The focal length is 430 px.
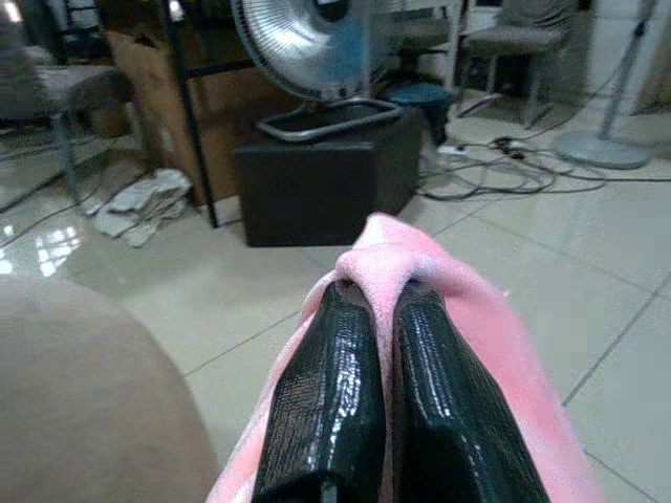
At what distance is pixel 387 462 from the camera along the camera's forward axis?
6.6cm

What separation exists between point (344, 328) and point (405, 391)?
0.044 feet

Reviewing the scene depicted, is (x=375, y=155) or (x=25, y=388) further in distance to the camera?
(x=375, y=155)

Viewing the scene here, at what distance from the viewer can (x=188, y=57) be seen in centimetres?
110.5

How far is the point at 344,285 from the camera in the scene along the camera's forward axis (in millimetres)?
82

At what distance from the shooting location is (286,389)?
64mm

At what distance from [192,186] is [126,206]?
0.659 ft

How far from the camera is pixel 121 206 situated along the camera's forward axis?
126.9 cm

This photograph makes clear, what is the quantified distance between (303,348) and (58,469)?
353 millimetres

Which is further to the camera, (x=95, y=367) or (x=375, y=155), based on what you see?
(x=375, y=155)

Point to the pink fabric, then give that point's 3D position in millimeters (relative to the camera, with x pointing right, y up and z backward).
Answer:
(494, 326), at (43, -21, -118)

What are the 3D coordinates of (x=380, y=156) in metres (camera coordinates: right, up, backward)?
(0.100, 0.234, -1.060)

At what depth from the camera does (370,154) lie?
103.3 centimetres

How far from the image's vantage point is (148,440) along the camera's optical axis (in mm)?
355

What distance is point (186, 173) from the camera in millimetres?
1345

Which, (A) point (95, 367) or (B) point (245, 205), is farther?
(B) point (245, 205)

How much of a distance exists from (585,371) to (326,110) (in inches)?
35.19

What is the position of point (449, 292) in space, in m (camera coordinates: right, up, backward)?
(0.029, -0.011, -0.113)
